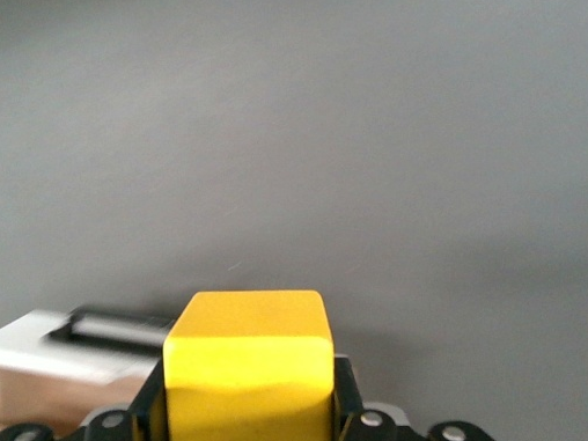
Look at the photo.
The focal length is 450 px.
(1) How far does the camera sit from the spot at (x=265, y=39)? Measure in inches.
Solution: 18.1 inches.
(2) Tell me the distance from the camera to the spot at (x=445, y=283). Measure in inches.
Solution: 19.2 inches.
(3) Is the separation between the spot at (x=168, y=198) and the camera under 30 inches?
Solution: Yes.
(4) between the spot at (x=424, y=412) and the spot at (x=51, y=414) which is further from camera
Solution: The spot at (x=424, y=412).
